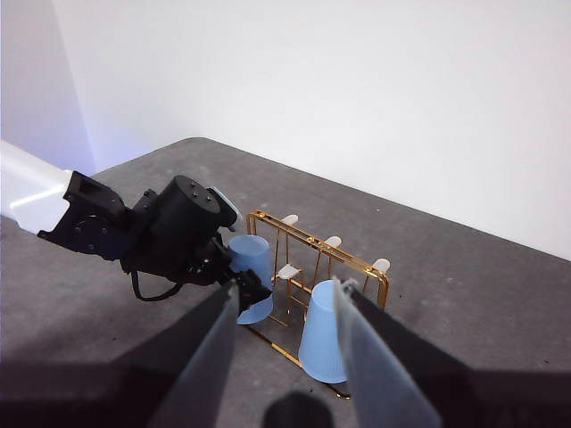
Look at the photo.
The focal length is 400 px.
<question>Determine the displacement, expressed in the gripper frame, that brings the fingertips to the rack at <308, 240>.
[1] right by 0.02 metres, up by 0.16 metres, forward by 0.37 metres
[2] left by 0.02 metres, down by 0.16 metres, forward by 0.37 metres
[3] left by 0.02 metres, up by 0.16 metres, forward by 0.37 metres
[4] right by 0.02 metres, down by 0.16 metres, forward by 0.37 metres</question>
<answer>4</answer>
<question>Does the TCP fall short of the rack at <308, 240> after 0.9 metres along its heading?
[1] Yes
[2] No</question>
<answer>2</answer>
